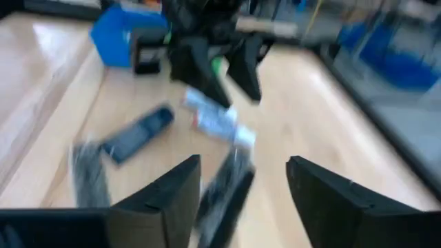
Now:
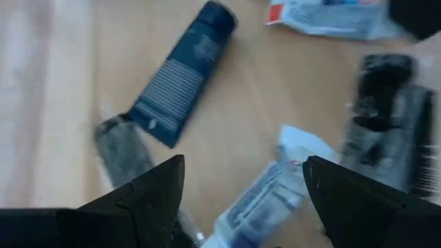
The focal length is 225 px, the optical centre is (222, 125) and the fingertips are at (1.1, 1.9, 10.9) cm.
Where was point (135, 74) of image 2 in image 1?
[111, 124]
